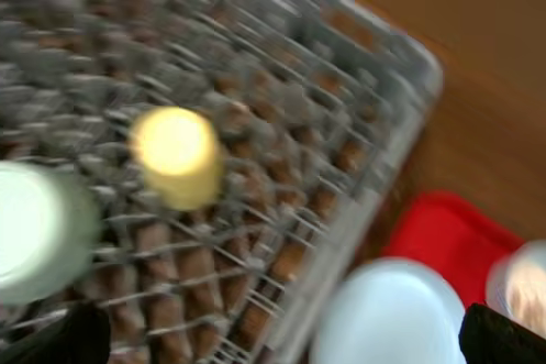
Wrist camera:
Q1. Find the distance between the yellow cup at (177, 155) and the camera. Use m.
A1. Estimated at 0.275 m.

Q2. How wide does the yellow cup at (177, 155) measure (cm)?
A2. roughly 6.7 cm

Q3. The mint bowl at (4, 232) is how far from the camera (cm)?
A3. 25.1 cm.

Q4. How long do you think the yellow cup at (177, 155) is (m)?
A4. Best guess, 0.100 m.

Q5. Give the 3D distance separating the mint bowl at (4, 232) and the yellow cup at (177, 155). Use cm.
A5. It comes to 13.2 cm.

